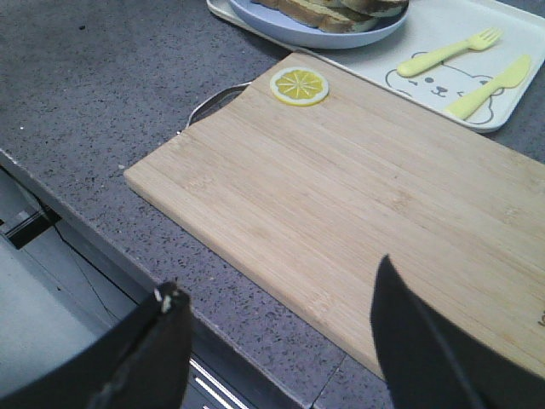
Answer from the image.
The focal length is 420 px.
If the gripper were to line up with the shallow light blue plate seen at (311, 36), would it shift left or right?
right
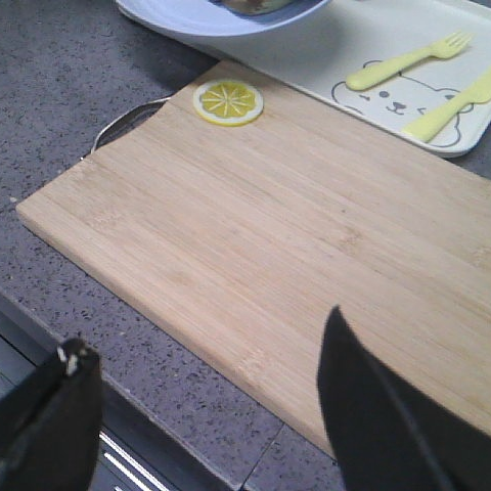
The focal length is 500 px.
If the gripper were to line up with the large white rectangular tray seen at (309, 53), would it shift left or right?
right
